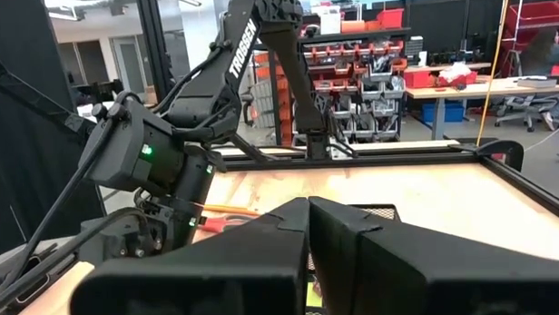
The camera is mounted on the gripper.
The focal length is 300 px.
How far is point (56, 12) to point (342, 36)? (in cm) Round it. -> roughly 408 cm
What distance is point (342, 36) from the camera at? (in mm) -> I'd say 2017 mm.
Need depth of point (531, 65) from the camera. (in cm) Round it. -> Somewhere near 311 cm.
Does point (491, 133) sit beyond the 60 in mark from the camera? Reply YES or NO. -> YES.
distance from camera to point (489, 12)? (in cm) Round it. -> About 344 cm.
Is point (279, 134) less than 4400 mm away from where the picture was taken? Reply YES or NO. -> YES.
